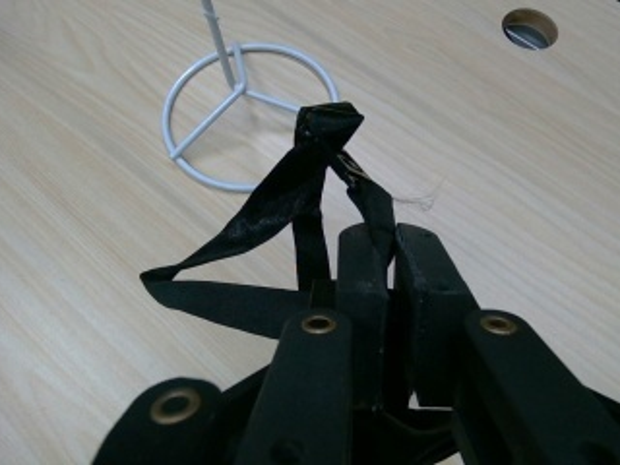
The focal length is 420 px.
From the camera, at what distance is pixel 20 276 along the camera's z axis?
0.29 m

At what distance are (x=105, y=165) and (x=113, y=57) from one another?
105 millimetres

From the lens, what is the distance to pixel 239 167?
1.033 ft

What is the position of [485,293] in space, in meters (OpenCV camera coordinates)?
(0.115, 0.040, 0.266)

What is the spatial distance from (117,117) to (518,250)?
1.031 feet

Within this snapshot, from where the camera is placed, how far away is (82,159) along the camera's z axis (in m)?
0.33

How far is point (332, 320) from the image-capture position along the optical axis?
7.3cm

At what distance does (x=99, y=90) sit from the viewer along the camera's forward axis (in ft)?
1.15

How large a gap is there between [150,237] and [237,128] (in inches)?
4.07

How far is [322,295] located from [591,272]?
0.851 ft

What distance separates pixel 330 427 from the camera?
5.1 centimetres

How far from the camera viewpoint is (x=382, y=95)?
1.097 feet

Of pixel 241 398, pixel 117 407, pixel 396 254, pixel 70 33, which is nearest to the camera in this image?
pixel 241 398

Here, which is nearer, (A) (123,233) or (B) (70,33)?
(A) (123,233)

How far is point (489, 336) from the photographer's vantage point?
67 mm

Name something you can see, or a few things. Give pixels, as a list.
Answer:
- strap (301, 183)

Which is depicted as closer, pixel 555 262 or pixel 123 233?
pixel 555 262

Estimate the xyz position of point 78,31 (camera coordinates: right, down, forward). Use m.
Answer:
(-0.196, -0.171, 0.376)
